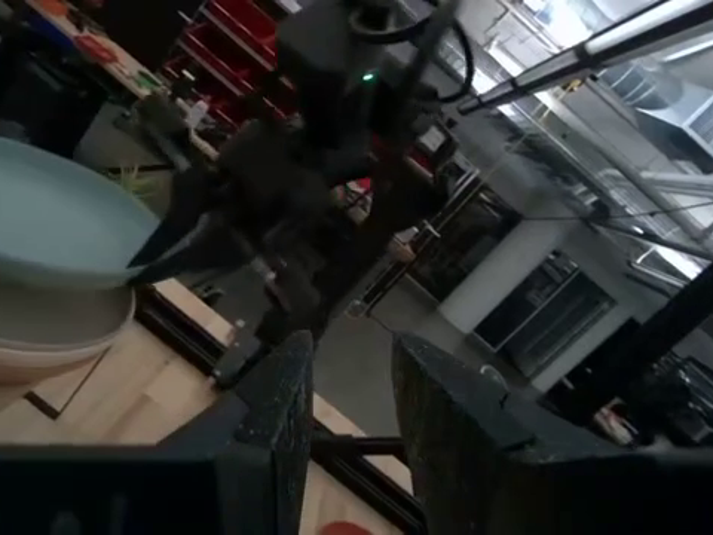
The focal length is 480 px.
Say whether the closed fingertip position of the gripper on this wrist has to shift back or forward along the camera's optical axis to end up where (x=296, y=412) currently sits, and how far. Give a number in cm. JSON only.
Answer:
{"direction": "back", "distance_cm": 3.6}

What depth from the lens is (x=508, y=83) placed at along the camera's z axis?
358.1 cm

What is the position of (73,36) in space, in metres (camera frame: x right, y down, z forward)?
(-1.408, -1.151, 2.268)

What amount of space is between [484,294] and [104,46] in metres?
3.70

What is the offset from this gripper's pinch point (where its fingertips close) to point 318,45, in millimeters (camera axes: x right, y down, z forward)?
(-23, -150, 172)

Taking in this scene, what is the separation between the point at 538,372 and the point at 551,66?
301.6 centimetres

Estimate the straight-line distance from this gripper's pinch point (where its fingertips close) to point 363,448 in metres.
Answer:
0.63

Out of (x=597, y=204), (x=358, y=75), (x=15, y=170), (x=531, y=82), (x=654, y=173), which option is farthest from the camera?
(x=597, y=204)

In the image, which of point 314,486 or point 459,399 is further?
point 314,486

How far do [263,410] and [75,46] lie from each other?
9.628 ft

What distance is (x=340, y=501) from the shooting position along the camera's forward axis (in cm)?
68.1

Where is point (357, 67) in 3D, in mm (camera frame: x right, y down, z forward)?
(0, -119, 288)

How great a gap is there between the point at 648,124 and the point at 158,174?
3.42m

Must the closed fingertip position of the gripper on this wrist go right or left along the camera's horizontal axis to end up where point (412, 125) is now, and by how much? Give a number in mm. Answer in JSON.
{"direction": "right", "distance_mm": 42}

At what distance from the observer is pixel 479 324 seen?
15.615ft

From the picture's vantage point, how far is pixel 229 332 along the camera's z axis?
2.650 feet

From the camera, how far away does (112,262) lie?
1.156ft

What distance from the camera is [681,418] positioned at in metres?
3.13

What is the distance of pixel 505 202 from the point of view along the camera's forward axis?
4.55 m

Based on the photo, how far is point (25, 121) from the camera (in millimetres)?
2279

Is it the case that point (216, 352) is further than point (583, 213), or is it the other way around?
point (583, 213)

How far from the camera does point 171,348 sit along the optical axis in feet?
2.20

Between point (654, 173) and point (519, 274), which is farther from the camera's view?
point (519, 274)

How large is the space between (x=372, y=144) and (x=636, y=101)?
139.48 inches

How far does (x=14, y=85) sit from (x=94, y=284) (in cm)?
262.6

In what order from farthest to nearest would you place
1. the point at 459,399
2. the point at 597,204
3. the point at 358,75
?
the point at 597,204
the point at 358,75
the point at 459,399

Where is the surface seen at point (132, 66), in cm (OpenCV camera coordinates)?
(-125.6, -113.1, 259.5)
